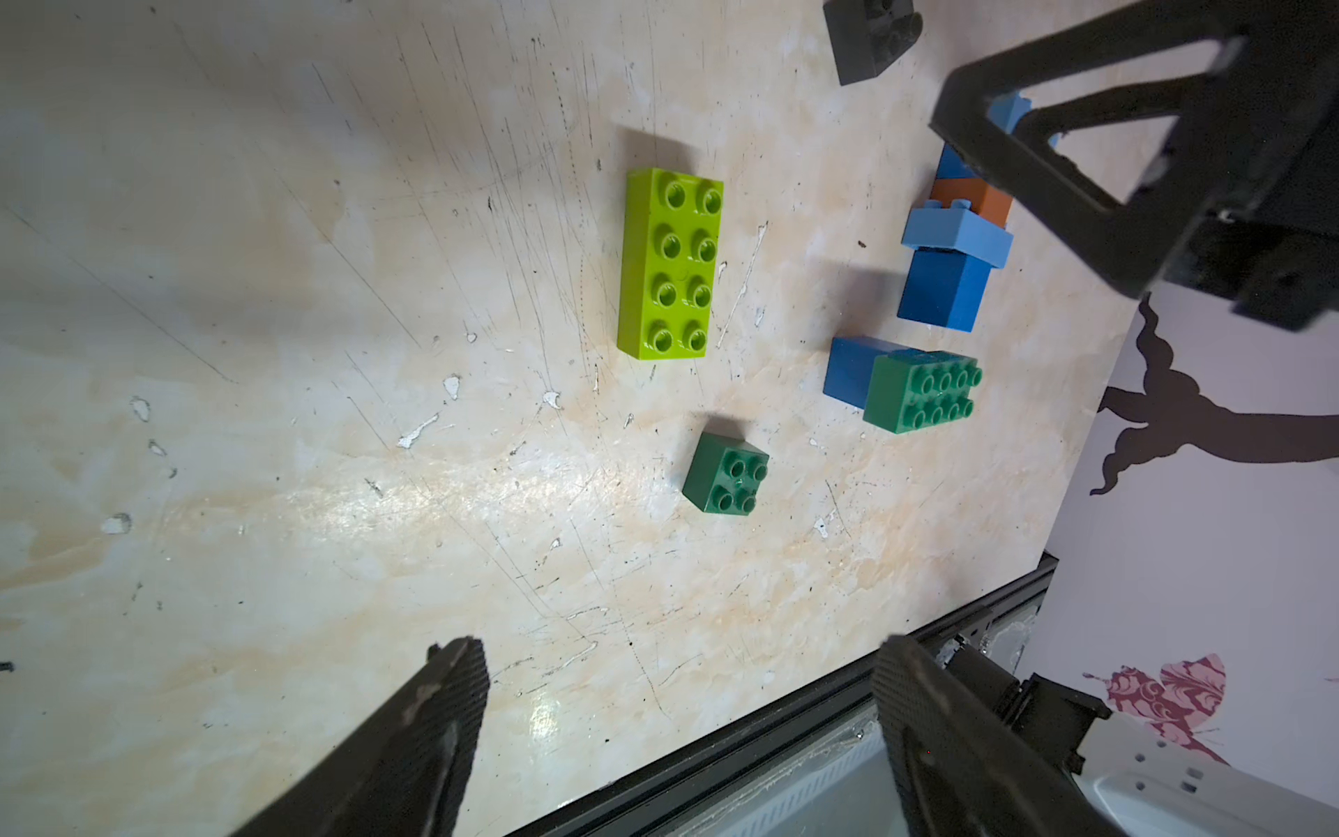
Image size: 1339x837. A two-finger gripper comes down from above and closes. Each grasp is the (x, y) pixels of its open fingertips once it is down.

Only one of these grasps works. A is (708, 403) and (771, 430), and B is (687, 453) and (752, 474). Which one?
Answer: B

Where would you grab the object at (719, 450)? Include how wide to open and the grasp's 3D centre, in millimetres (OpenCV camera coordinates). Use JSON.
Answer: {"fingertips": [[704, 539], [731, 393]], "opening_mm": 75, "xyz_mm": [22, 32, 235]}

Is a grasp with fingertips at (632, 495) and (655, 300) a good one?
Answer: No

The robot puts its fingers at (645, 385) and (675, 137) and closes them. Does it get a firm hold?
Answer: Yes

